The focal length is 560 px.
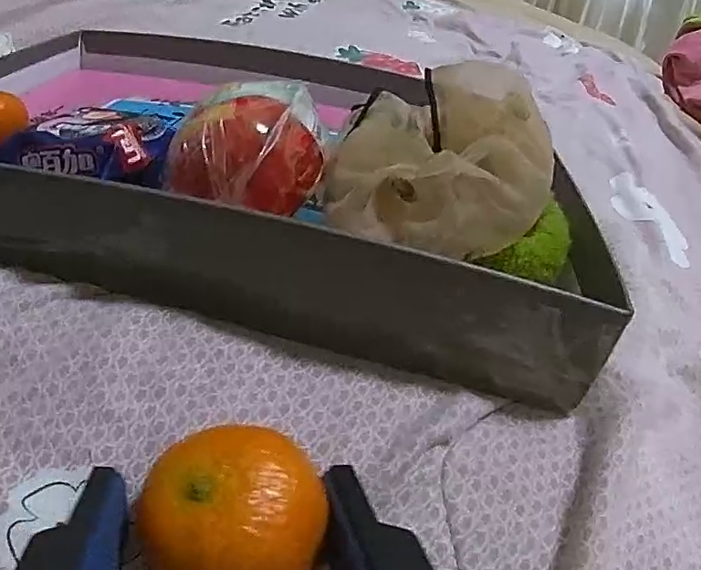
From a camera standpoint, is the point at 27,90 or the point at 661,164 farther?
the point at 661,164

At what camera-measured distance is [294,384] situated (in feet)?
0.487

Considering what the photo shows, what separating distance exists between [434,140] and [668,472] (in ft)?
0.422

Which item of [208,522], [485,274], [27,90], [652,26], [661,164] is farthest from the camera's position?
[652,26]

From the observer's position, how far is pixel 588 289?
18.4 centimetres

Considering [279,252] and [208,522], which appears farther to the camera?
[279,252]

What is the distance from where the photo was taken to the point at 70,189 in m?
0.144

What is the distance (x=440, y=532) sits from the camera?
0.403 feet

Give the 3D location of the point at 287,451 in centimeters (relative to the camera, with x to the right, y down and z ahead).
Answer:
(-1.2, 3.3, 10.7)

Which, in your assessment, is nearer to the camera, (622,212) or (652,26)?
(622,212)

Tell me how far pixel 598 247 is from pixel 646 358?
0.052 meters

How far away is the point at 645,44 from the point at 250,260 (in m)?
3.038

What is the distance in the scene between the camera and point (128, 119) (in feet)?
0.656

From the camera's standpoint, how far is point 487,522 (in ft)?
0.417

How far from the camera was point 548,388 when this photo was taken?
0.531ft

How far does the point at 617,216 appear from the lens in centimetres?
30.5

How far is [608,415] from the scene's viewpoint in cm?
16.3

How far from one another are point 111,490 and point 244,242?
2.95 inches

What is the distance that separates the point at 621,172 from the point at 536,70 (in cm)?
26.2

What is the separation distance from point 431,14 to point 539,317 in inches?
25.52

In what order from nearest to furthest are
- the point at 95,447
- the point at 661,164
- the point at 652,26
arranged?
the point at 95,447 → the point at 661,164 → the point at 652,26

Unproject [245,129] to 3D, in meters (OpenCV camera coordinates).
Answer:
(-0.029, -0.045, 0.154)

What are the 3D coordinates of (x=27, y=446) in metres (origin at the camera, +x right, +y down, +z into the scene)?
(-0.076, 0.038, 0.114)
